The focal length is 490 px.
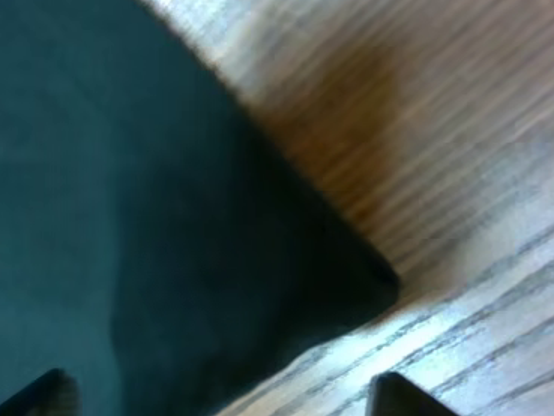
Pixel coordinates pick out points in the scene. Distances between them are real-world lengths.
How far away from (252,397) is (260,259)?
39 mm

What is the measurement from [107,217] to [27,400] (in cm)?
4.4

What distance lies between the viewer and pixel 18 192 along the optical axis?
4.16 inches

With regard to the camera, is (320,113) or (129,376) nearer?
(320,113)

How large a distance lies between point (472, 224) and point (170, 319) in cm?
6.9

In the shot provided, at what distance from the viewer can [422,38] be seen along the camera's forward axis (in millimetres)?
89

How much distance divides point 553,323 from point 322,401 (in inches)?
2.11

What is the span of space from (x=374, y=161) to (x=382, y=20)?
26mm

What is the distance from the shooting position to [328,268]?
0.107 m

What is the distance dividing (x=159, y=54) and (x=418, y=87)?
49 millimetres

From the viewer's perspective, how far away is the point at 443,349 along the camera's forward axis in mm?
112

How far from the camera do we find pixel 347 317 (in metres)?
0.111

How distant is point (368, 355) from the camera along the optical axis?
0.114 meters

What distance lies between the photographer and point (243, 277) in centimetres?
10.9

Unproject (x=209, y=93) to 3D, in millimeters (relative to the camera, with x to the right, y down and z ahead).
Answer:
(-13, -22, 95)

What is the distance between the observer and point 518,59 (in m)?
0.090

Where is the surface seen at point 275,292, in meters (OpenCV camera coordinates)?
(-0.001, 0.019, 0.110)

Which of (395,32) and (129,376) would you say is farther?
(129,376)

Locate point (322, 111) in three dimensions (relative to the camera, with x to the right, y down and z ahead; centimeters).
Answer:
(0.8, -1.8, 9.5)

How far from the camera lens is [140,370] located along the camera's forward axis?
4.75 inches

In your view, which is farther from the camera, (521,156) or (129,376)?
(129,376)
